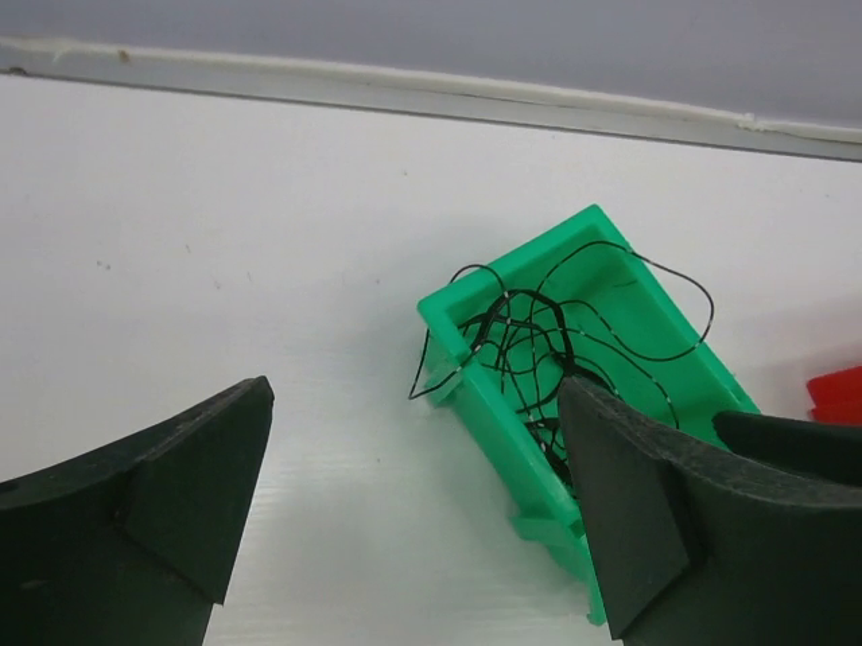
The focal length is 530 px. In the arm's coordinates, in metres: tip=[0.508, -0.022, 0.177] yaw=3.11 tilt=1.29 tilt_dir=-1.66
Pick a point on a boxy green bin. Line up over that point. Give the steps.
Boxy green bin: at (606, 276)
Spot straight below the gripper: (374, 468)
Gap right in the image ≈ 0.119 m
Gap up in the image ≈ 0.097 m
Image right, in the arm's axes = (cos(yaw), sin(yaw)) = (cos(3.11), sin(3.11)) = (-1.000, 0.032)
Image up, in the arm's axes = (-sin(yaw), cos(yaw)) = (-0.032, -1.000)
Move = gap right * image right + gap up * image up = 0.119 * (-1.000, 0.032) + 0.097 * (-0.032, -1.000) = (-0.122, -0.093) m
New position = tip + move = (0.508, -0.022) + (-0.122, -0.093) = (0.386, -0.115) m
Distance to move = sqrt((-0.122)^2 + (-0.093)^2) = 0.153 m
Already lined up (within 0.02 m)? 0.153 >= 0.02, so no
